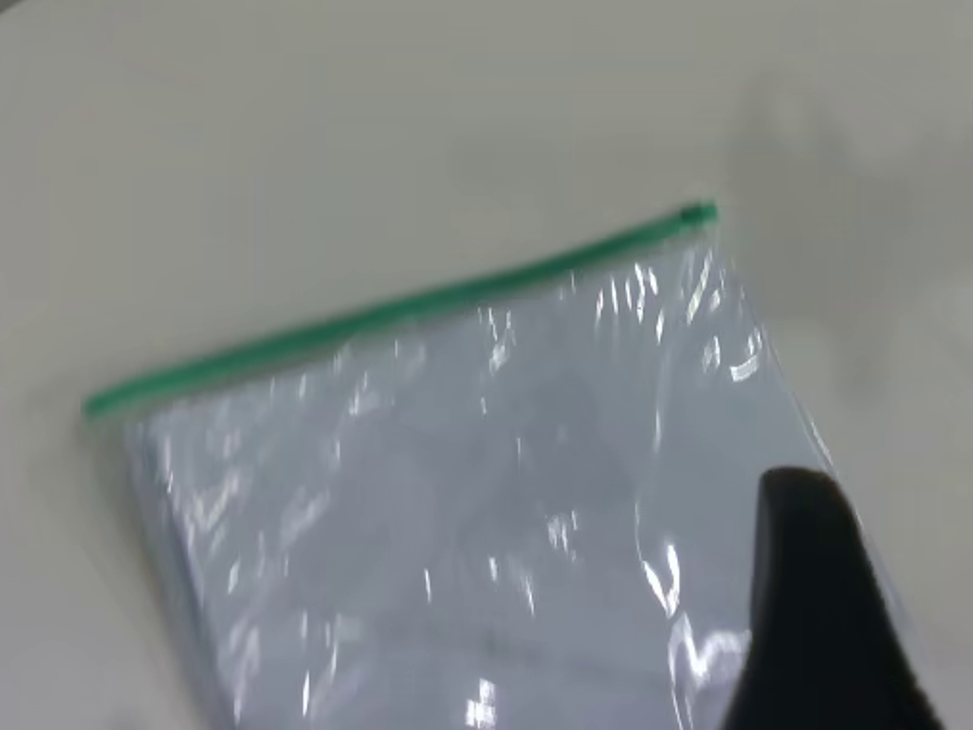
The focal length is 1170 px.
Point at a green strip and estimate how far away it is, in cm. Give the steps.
Location: (275, 350)
Edge pixels: (82, 409), (717, 213)
Apparent size = √((717 - 82)² + (409 - 213)²) = 665 px
Physical size ≈ 30.3 cm
Depth = focal length · physical size / apparent size = 1170 · 30.3 / 665 = 53.3 cm
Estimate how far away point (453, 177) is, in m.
0.58
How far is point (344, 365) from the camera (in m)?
0.53
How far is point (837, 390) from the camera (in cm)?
57.4
